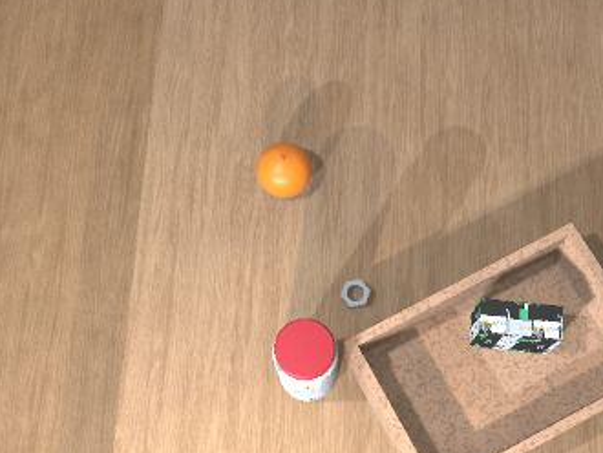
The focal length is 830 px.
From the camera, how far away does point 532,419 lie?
0.97 metres

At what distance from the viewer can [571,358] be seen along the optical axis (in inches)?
39.10

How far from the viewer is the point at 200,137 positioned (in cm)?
111.4

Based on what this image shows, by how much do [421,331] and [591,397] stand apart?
0.21 meters

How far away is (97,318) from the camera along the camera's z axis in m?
1.93

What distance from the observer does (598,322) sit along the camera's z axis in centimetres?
100.2

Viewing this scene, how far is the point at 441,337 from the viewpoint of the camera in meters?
1.01

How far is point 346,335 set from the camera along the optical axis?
1.02 m

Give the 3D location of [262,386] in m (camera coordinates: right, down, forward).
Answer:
(-0.048, 0.194, 0.997)

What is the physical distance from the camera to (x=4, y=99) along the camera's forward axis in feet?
7.03

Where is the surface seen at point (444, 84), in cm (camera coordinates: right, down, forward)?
(19.0, -18.6, 112.8)

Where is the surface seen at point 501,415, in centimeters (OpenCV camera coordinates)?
(23.6, 22.3, 97.3)

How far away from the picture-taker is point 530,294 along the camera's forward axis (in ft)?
3.35
